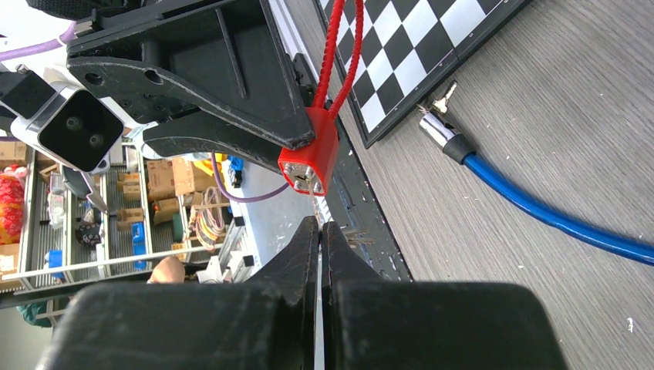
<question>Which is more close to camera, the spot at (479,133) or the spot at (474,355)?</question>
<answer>The spot at (474,355)</answer>
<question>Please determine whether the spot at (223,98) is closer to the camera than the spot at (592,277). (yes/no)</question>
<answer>Yes</answer>
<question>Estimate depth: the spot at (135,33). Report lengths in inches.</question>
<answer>6.1 inches</answer>
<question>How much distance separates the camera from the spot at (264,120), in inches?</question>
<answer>5.8 inches</answer>
